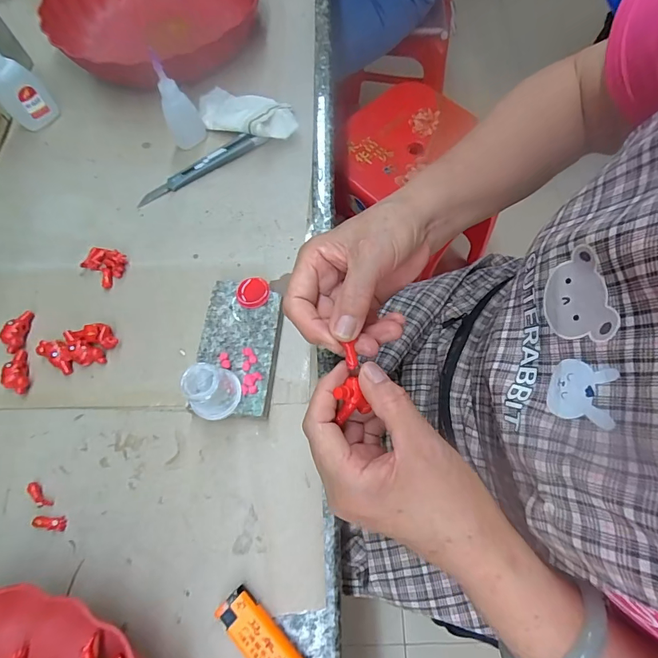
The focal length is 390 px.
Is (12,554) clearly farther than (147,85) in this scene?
No

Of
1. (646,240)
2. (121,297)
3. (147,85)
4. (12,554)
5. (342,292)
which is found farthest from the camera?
(147,85)

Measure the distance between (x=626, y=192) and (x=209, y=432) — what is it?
312mm

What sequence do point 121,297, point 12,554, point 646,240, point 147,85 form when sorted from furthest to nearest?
point 147,85 → point 121,297 → point 12,554 → point 646,240

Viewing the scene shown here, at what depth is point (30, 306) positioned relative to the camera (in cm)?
35.8

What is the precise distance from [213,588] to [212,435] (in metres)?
0.10

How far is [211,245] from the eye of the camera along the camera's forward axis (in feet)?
1.22

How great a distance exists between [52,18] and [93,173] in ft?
0.70

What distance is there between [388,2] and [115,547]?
3.465 ft

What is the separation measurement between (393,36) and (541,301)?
94.1 centimetres

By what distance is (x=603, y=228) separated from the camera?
0.643 feet

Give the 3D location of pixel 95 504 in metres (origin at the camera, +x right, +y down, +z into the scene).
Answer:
(-0.173, 0.130, 0.297)

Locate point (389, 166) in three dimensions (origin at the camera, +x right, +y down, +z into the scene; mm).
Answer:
(112, -297, 713)

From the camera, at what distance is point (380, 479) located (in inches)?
7.91

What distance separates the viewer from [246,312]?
1.070 feet

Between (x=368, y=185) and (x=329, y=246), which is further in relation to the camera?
(x=368, y=185)

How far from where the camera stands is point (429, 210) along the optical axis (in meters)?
0.27

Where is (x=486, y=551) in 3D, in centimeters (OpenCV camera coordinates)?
(8.0, 11.2, 19.7)

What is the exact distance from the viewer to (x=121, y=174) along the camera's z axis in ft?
1.36

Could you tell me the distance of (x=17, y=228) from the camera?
1.283ft

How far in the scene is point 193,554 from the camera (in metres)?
0.28

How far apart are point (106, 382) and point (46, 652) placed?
0.589 ft

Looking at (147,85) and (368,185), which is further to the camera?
(368,185)
